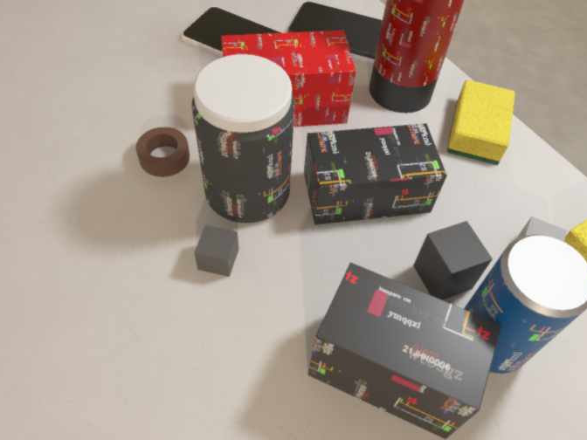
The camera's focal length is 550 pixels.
> How much larger is the depth of the sponge at <481, 122> than that of the box at <404, 351>? Use a full sentence.
The sponge at <481, 122> is farther from the camera than the box at <404, 351> by 20.0 cm.
> the block at <452, 260> further than 20 cm from cam
Yes
> Where along the depth axis is the surface at <383, 344>, counting from the camera? Use a full sentence.
The estimated depth of the surface at <383, 344> from the camera is 38.1 cm.
> Guess how far the surface at <259, 69> is from the lens. Use a full sentence.
The z-distance from the camera to the surface at <259, 69> is 45.1 cm.
> How long would a straight line from the block at <452, 260> to the sponge at <481, 122> be? Use a full sentence.
The direct distance between the block at <452, 260> and the sponge at <481, 122> works out to 19.8 cm.
